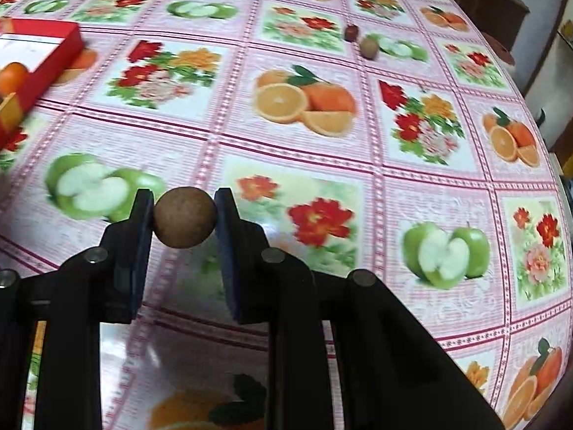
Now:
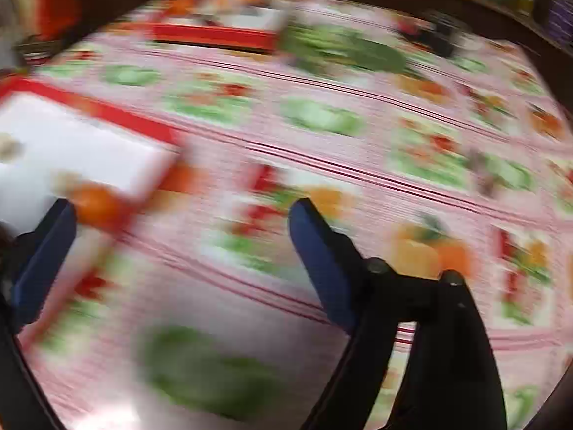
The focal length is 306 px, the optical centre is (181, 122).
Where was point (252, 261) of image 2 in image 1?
[134, 101]
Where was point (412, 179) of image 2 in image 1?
[281, 43]
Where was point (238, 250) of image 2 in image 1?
[122, 96]
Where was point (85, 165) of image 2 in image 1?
hidden
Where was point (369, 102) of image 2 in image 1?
out of view
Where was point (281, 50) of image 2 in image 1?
out of view
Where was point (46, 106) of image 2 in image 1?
out of view
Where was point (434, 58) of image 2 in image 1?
out of view
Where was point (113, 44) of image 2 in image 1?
out of view
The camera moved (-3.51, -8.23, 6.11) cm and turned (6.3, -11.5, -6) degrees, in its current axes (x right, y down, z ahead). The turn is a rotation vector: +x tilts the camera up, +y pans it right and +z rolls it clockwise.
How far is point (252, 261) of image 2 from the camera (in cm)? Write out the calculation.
In image 1: (134, 101)
Lens distortion: too large to triangulate
Depth by eye: about 18.1 cm
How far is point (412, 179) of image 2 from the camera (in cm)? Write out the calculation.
In image 1: (281, 43)
Lens distortion: too large to triangulate
Depth by eye: about 20.2 cm
